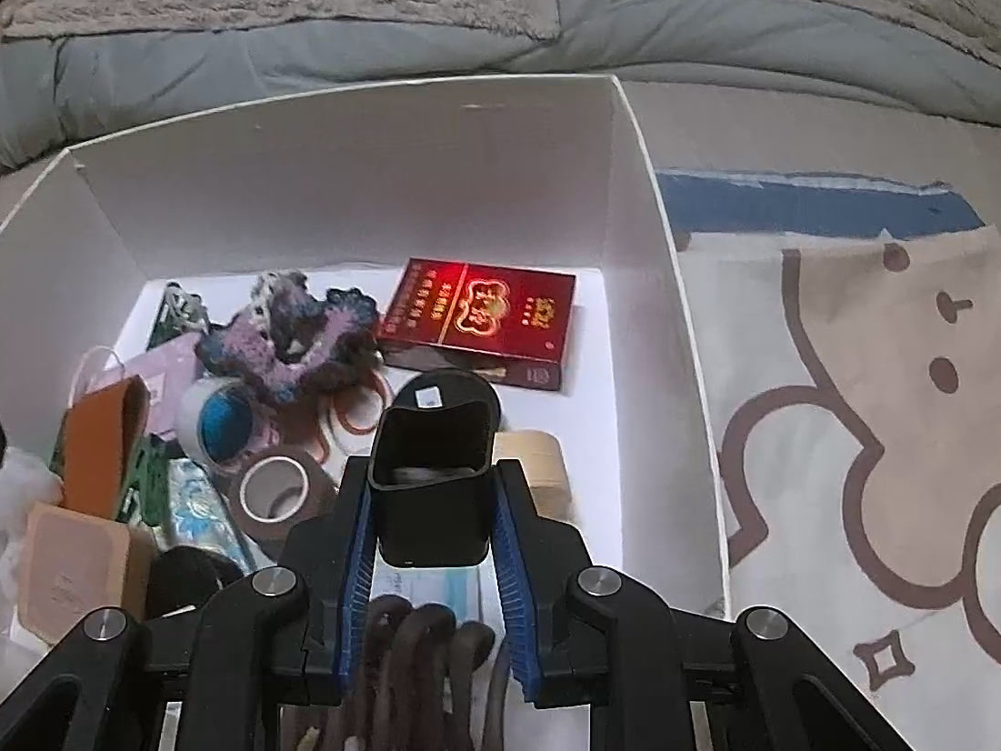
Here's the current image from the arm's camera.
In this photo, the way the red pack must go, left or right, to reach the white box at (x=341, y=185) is left.
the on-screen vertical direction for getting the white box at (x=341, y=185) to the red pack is down
